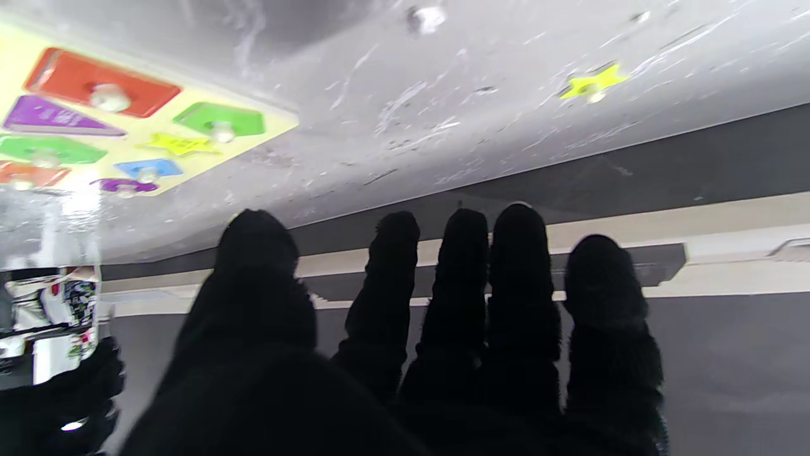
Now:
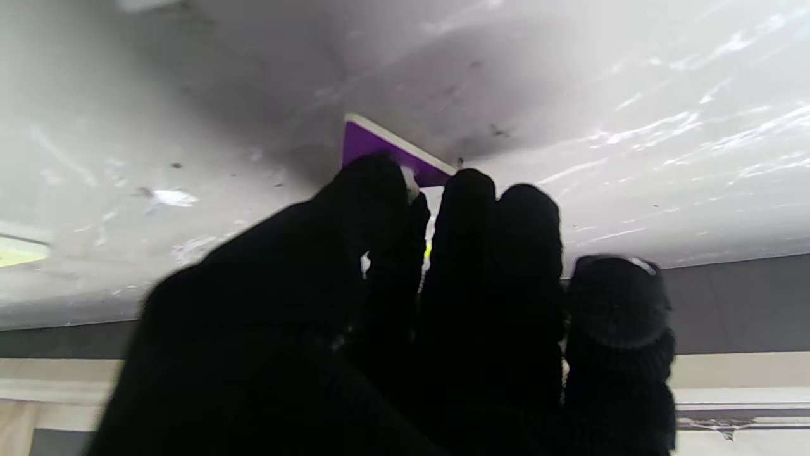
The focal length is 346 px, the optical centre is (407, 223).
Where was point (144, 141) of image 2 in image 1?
out of view
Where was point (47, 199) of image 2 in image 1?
[330, 41]
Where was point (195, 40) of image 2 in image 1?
out of view
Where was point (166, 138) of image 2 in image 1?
out of view
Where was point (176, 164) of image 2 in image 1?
out of view
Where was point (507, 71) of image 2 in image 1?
out of view
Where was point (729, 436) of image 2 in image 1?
out of view
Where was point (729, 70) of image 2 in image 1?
out of view
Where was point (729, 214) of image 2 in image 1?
out of view
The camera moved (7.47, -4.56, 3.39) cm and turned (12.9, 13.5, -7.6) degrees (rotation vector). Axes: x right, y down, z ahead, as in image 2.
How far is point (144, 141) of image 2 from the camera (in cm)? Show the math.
Match in image 1: out of view, so can't triangulate
Depth by eye ≈ 10.1 cm
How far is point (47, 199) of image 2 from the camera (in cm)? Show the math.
Match in image 1: (330, 41)
Lens distortion: too large to triangulate
Depth by eye ≈ 13.3 cm
